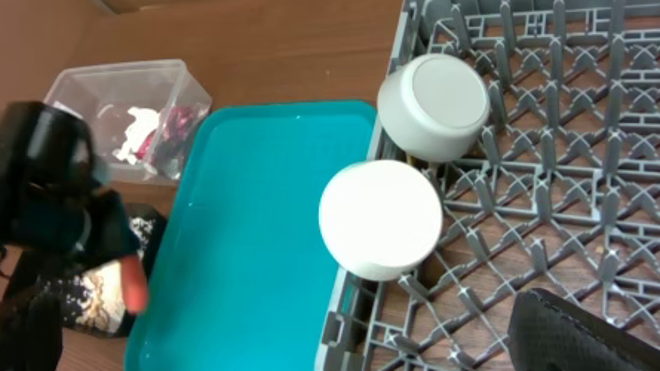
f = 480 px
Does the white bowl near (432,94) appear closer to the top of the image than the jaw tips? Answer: Yep
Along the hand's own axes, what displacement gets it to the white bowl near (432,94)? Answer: Right: 5.7 in, then down: 3.5 in, then forward: 15.1 in
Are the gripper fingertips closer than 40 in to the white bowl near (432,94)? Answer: Yep
